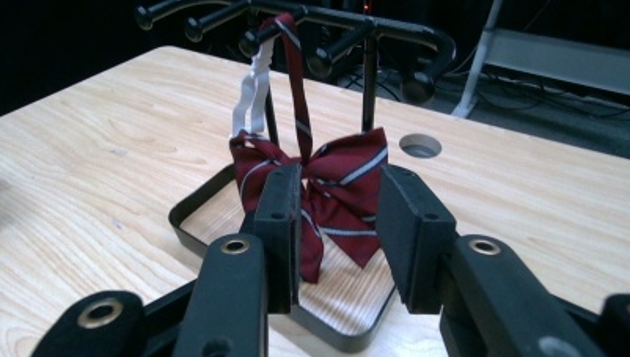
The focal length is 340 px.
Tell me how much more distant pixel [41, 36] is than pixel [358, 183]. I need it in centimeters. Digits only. 64.3
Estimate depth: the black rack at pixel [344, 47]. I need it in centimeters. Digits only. 16.1
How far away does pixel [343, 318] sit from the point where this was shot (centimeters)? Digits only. 24.6
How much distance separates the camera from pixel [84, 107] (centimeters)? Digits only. 50.3
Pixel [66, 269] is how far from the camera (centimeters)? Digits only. 29.3
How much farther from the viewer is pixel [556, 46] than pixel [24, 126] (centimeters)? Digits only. 81.8
